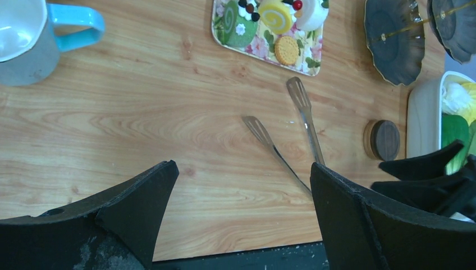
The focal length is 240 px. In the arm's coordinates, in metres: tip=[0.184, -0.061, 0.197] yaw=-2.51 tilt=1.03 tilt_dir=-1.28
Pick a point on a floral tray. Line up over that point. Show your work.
Floral tray: pixel (260, 50)
Where the gripper would land: (168, 156)
Error right in the picture ~ 0.138 m
Error up in the picture ~ 0.169 m
Picture right, in the arm's axes = (cos(yaw), sin(yaw)) = (cos(-2.51), sin(-2.51)) = (-0.807, -0.590)
Picture up, in the arm's axes = (-sin(yaw), cos(yaw)) = (0.590, -0.807)
Move = error right * picture right + error up * picture up = 0.138 * (-0.807, -0.590) + 0.169 * (0.590, -0.807) = (-0.012, -0.218) m
Goal = tip + move = (0.184, -0.061) + (-0.012, -0.218) = (0.172, -0.279) m
Length of the move = sqrt((-0.012)**2 + (-0.218)**2) = 0.218 m
Lined up already (within 0.02 m)? 0.218 >= 0.02, so no
